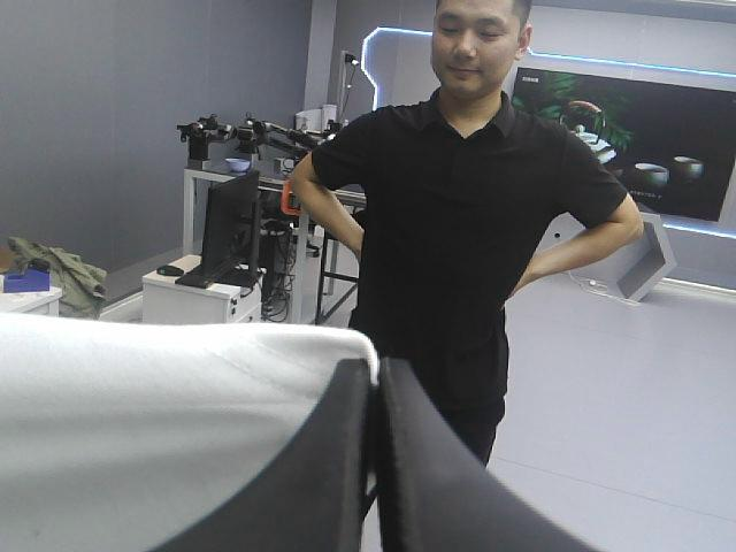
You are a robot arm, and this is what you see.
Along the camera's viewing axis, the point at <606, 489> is 2285 mm out.
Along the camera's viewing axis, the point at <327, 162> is 1250 mm out.
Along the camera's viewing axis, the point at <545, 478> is 2305 mm out.
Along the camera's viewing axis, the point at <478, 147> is 1072 mm out.
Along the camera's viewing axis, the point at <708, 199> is 4738 mm out.
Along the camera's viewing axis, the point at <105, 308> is 3314 mm out.
